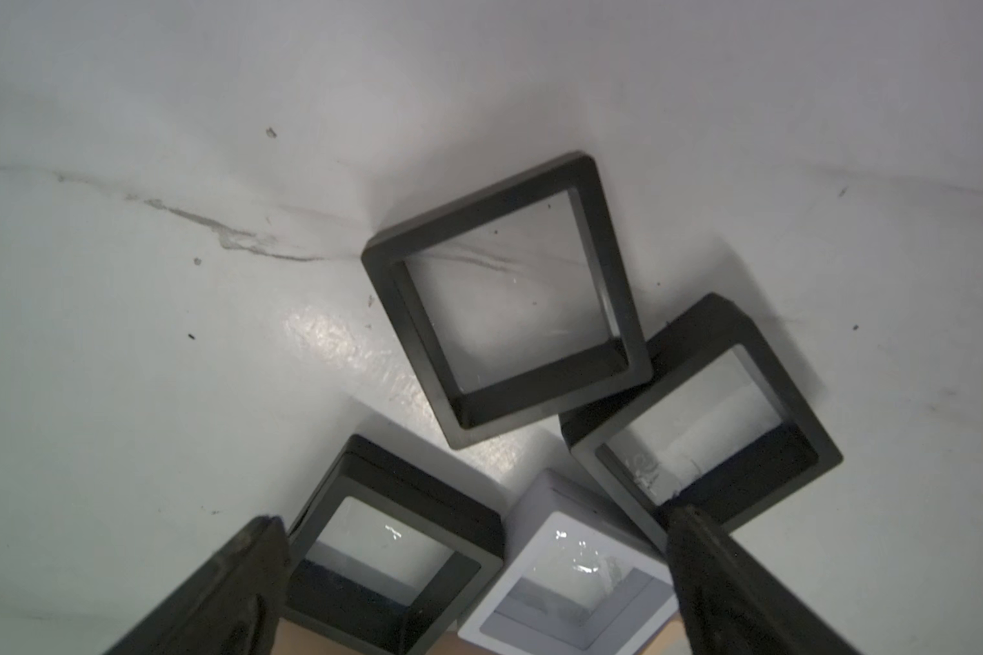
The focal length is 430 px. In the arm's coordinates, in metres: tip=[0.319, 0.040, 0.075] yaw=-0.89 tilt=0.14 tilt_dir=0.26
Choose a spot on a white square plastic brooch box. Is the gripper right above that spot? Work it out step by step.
White square plastic brooch box: at (580, 601)
Going straight down, the gripper lands at: (455, 397)
Gap right in the picture ≈ 0.054 m
Gap up in the picture ≈ -0.111 m
Picture right, in the arm's axes = (cos(yaw), sin(yaw)) = (cos(-0.89), sin(-0.89)) = (0.629, -0.777)
Picture up, in the arm's axes = (-sin(yaw), cos(yaw)) = (0.777, 0.629)
Move = gap right * picture right + gap up * picture up = 0.054 * (0.629, -0.777) + (-0.111) * (0.777, 0.629) = (-0.052, -0.112) m
Target = tip + move = (0.319, 0.040) + (-0.052, -0.112) = (0.267, -0.072) m
Length of the move = sqrt((-0.052)^2 + (-0.112)^2) = 0.123 m
Lined up (within 0.02 m)? 0.123 >= 0.02, so no
